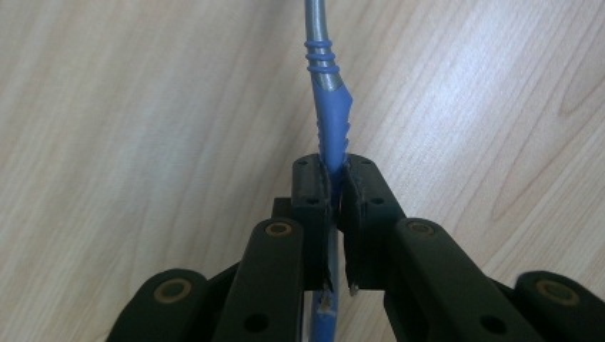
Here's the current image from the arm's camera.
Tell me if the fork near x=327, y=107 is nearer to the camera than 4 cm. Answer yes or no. no
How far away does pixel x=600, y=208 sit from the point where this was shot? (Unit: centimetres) ~12.7 cm
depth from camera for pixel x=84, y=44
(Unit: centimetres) ~12.5 cm
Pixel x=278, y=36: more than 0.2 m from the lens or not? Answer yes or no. no
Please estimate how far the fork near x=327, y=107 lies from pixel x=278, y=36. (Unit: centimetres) ~5.3 cm
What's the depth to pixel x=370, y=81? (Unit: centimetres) ~12.4 cm
